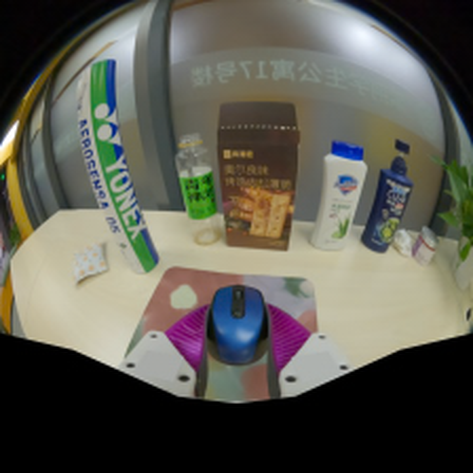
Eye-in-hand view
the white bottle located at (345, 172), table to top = 196 mm
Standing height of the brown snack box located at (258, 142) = 248 mm
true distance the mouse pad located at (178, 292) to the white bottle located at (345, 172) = 324 mm
